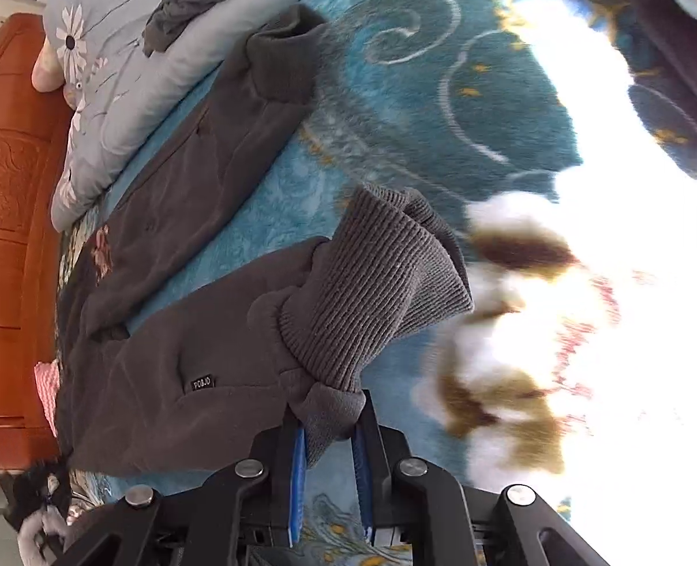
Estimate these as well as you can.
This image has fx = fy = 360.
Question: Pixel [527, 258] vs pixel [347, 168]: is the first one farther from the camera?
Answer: No

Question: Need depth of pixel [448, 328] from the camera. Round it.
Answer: Roughly 17 centimeters

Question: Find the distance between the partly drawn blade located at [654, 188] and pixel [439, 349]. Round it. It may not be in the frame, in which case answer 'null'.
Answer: null

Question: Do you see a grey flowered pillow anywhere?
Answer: Yes

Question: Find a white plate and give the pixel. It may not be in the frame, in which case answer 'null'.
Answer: null

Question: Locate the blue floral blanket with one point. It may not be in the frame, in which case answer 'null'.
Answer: [412, 102]

